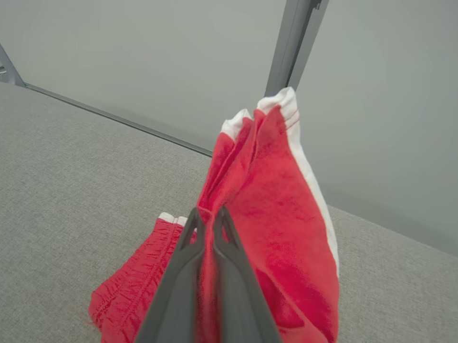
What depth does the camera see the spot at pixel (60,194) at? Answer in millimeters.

238 mm.

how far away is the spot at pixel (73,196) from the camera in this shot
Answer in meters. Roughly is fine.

0.24 m.

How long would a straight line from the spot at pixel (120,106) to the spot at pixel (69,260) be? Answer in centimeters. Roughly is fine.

67 cm.

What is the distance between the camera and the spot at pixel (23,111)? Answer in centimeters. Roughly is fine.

34 cm.

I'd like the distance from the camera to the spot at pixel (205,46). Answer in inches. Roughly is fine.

20 in.

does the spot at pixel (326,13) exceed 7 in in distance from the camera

Yes.

